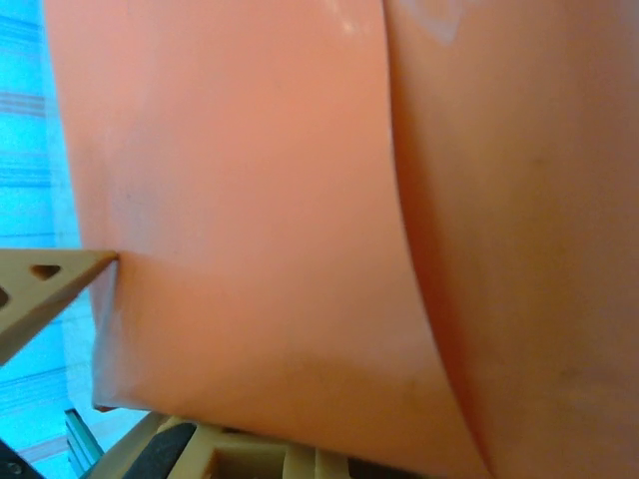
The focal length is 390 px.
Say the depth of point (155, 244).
Looking through the camera, point (155, 244) is about 3.7 inches away.
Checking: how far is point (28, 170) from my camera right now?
In camera coordinates, point (28, 170) has a depth of 22.5 inches.
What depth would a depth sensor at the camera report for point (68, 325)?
From the lens, point (68, 325) is about 21.8 inches away.
